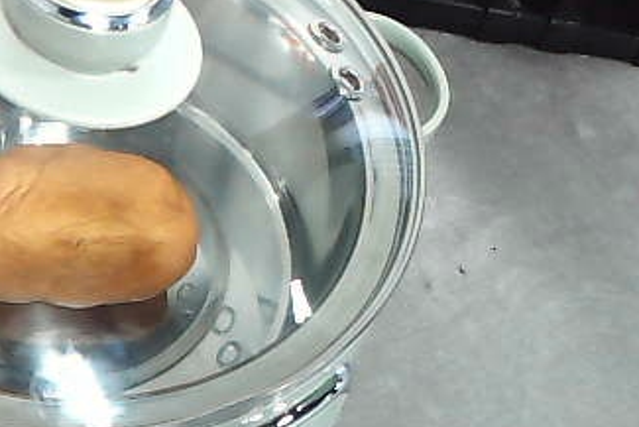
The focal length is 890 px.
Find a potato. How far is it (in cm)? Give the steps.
Position in the image: (61, 225)
Edge pixels: (66, 144), (66, 305)
Apparent size = 305 − 144 = 161 px
Physical size ≈ 6.0 cm
Depth = focal length × physical size / apparent size = 890 × 6.0 / 161 = 33.2 cm
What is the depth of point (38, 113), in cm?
25.4
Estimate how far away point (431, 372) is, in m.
0.449
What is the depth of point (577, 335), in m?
0.490
